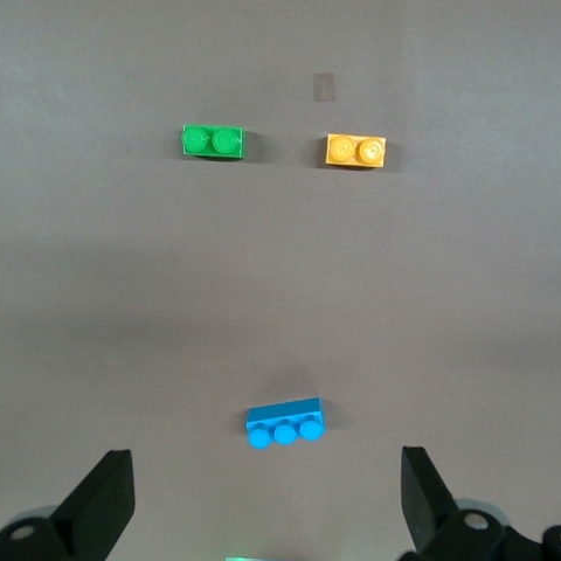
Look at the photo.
Taking image rows numbered from the bottom, is the row of the green brick seen at (207, 140) minus the row of the block seen at (283, 423) positive or negative? positive
With a left-right mirroring error, which side of the gripper would the green brick seen at (207, 140) show up on in the camera image, right or left? right
